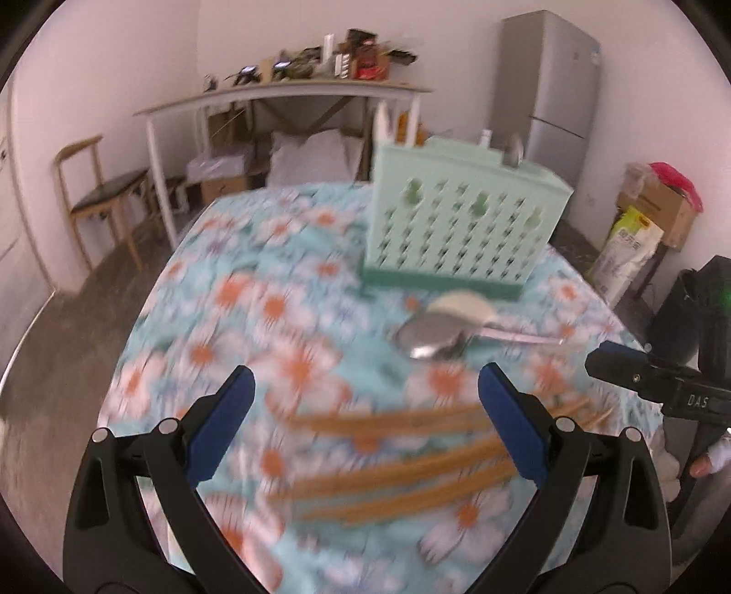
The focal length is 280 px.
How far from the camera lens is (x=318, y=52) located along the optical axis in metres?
1.417

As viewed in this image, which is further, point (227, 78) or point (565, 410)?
point (227, 78)

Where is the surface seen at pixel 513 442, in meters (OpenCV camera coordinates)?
(0.047, 0.048, 0.071)

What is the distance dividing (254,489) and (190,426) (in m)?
0.096

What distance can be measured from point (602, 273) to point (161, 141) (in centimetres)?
289.9

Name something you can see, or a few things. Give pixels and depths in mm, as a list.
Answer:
- metal spoon (434, 338): 220 mm
- white spoon (462, 307): 235 mm
- white shelf table (283, 92): 782 mm
- fridge (553, 92): 1206 mm
- round table (192, 320): 207 mm
- mint-green perforated utensil holder (462, 228): 236 mm

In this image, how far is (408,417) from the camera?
0.171 meters

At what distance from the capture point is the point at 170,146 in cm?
151.6

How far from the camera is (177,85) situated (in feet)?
4.452

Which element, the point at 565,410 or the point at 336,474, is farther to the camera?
the point at 565,410

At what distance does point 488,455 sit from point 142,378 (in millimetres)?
251

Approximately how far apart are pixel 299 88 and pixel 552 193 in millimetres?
937

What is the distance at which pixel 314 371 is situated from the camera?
188 millimetres

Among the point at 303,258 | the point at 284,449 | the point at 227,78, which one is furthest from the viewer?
the point at 227,78

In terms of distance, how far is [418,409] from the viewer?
176 mm

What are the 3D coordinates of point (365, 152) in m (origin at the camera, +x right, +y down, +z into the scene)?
(-0.012, -0.842, 1.568)

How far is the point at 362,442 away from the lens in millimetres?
155

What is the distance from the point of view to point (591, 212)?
1596 mm
